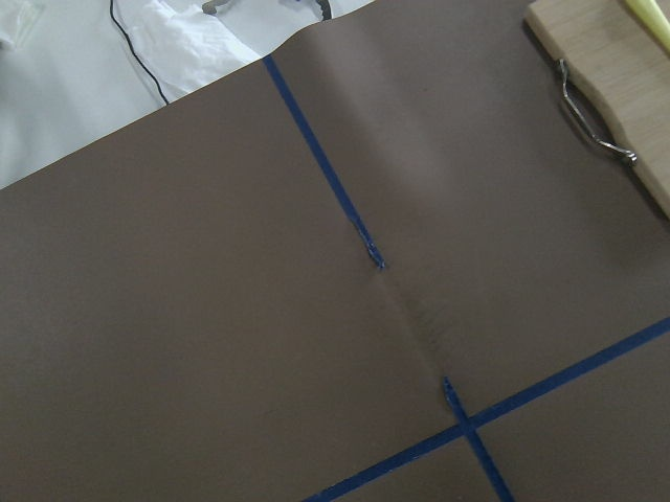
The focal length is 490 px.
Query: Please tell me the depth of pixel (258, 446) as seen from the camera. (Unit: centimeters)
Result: 41.3
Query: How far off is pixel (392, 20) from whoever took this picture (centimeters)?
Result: 49.4
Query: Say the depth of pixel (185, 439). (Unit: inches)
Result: 16.6
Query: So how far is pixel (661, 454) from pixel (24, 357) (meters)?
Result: 0.554
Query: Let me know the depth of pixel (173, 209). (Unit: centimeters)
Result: 47.5
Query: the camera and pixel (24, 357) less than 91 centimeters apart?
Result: Yes
